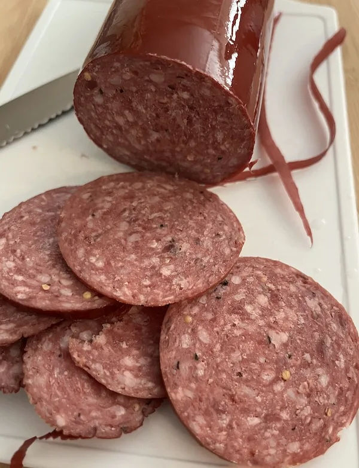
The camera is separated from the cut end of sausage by 8.9 in.
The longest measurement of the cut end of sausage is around 2.4 in.
